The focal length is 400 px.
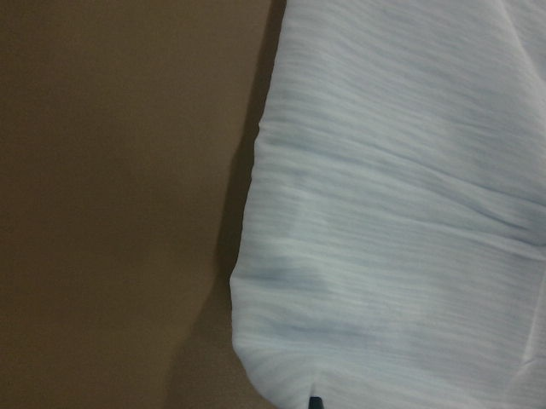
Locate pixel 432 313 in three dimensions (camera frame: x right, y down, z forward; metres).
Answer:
(0.082, 0.055, 0.203)

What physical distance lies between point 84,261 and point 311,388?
0.356 ft

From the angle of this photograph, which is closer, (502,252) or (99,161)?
(99,161)

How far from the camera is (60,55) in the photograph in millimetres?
158

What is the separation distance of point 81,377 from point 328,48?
0.591ft

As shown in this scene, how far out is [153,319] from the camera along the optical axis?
0.569ft

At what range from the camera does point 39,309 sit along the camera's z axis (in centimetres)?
16.2

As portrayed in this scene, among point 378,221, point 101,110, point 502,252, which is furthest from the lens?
point 502,252

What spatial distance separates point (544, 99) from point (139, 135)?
213 millimetres

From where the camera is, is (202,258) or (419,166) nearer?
(202,258)

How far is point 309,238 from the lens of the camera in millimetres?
175

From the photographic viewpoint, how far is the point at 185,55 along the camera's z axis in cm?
17.0

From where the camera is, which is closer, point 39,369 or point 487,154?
point 39,369

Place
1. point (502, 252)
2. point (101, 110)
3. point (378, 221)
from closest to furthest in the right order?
point (101, 110) → point (378, 221) → point (502, 252)

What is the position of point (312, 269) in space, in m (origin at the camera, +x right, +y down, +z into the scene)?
(0.017, 0.027, 0.172)

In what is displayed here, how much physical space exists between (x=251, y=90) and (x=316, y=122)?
0.033m

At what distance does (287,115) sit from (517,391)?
19.6cm

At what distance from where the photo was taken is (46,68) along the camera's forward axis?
157 mm

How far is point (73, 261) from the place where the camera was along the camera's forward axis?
164 mm

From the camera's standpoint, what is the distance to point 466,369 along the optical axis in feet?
0.687

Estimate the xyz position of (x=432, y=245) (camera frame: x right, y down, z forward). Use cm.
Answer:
(8.2, 2.0, 20.4)

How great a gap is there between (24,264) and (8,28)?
0.305 feet

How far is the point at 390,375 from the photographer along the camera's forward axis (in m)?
0.192
